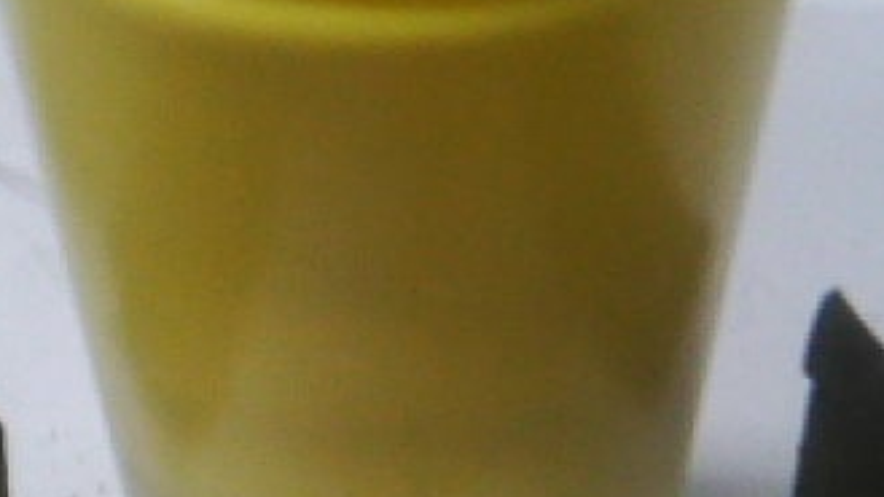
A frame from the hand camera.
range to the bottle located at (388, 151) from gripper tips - 0.04m
